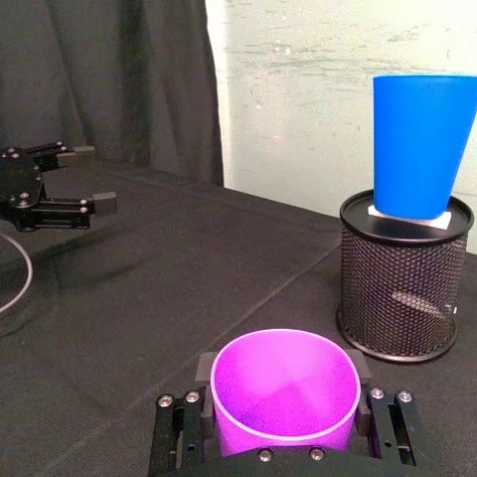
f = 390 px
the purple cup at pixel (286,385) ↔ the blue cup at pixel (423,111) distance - 159 millimeters
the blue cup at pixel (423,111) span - 83 millimeters
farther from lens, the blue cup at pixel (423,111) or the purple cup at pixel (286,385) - the blue cup
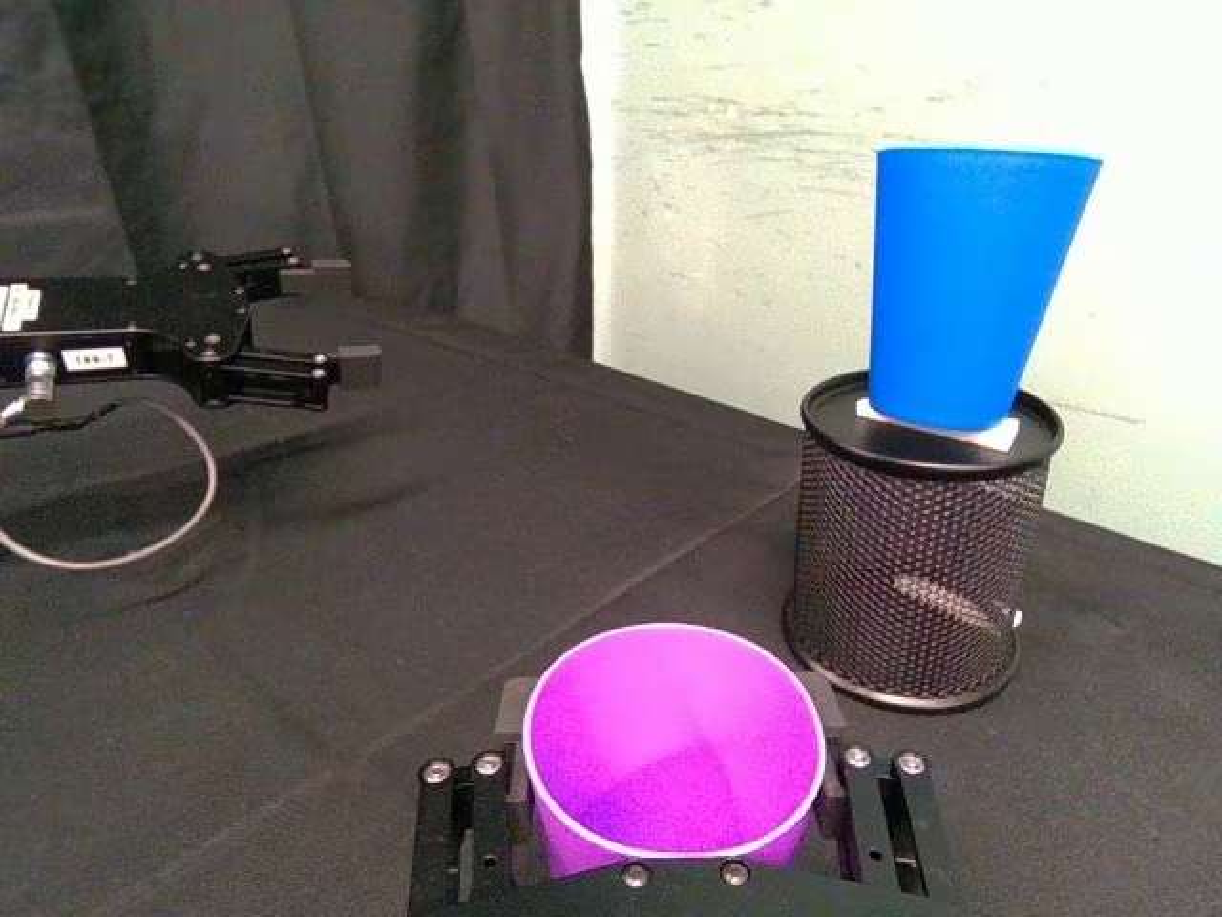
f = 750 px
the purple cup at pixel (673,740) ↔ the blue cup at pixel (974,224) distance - 162 millimeters
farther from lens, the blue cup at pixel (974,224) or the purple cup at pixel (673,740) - the blue cup
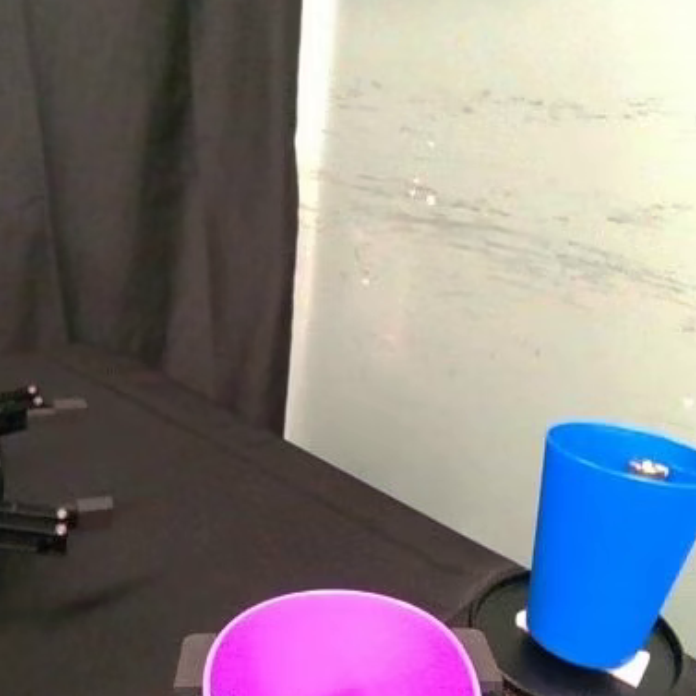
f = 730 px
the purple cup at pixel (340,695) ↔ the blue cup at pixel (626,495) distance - 136 millimeters
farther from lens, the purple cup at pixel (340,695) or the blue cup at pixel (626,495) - the blue cup
